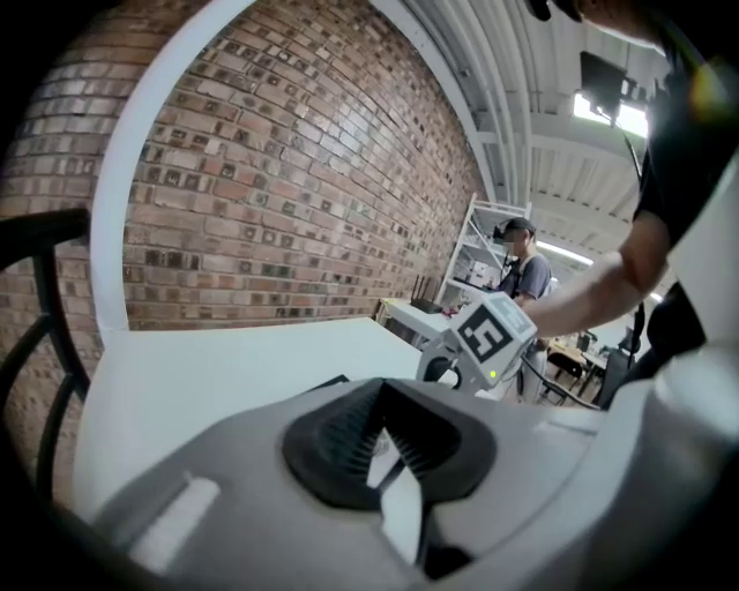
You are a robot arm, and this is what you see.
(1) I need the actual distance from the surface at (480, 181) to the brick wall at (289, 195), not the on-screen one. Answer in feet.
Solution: 8.6ft.
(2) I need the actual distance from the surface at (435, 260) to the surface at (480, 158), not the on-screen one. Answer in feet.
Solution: 5.1ft.
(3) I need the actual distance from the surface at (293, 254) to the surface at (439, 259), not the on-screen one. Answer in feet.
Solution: 4.7ft.
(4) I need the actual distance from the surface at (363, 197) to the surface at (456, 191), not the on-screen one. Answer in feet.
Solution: 4.1ft.
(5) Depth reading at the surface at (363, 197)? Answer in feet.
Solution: 2.6ft.
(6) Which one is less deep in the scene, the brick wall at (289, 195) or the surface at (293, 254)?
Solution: The brick wall at (289, 195).
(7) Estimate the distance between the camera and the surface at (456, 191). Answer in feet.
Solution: 4.9ft.
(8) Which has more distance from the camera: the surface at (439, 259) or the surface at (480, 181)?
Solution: The surface at (480, 181).
